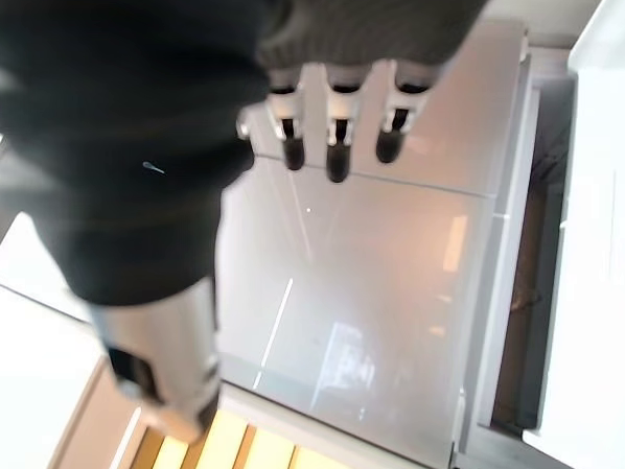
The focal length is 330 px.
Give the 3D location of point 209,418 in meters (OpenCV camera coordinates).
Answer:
(-0.028, 0.050, 0.086)

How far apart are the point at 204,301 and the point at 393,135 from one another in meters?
0.142

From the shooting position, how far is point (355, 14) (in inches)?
2.79

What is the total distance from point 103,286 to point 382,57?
8.1 centimetres

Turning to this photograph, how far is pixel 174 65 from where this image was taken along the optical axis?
1.88 inches

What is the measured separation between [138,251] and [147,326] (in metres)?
0.016

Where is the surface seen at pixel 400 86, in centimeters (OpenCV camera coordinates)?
(3.8, -6.4, 14.9)

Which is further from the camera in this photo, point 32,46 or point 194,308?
point 194,308

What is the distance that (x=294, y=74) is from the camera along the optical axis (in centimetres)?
13.4

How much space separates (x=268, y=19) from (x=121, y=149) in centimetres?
3.4

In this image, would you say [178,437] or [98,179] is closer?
[98,179]

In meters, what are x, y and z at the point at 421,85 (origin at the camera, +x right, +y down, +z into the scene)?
(0.044, -0.060, 0.140)

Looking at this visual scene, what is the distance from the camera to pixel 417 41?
0.080 meters

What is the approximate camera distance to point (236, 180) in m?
0.069

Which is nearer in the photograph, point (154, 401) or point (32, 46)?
point (32, 46)

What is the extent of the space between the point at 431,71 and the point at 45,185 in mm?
94

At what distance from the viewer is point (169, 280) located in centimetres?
6.3

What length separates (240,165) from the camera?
0.218 feet

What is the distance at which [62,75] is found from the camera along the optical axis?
0.147 feet

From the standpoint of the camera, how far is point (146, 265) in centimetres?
6.1
